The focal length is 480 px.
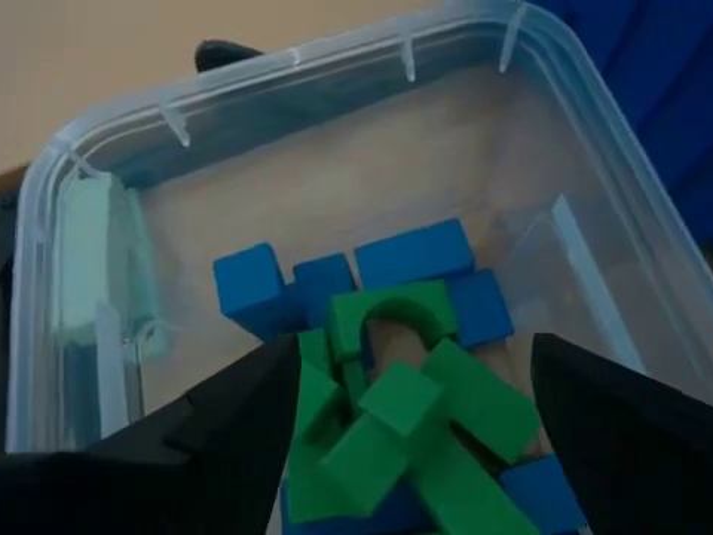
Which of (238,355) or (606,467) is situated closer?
(606,467)

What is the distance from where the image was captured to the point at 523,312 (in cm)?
24.0

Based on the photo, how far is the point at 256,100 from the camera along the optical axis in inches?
6.77

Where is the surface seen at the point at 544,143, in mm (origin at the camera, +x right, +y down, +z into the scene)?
(66, -43, 166)

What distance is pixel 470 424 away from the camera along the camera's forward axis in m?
0.22

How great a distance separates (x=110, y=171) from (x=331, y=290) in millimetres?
119

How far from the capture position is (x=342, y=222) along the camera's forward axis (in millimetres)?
307

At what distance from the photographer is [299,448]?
221 millimetres

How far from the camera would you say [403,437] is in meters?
0.20

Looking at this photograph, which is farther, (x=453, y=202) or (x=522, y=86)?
(x=453, y=202)

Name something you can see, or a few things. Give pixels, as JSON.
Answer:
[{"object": "clear tub", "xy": [61, 283]}]

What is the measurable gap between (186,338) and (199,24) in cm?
26.6

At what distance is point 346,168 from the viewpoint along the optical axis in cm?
32.1

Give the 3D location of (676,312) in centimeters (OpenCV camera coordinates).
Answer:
(8.1, 1.2, 11.8)

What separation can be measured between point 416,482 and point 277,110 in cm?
16.4

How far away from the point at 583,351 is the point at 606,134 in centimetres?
7.5

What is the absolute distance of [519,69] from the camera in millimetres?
164
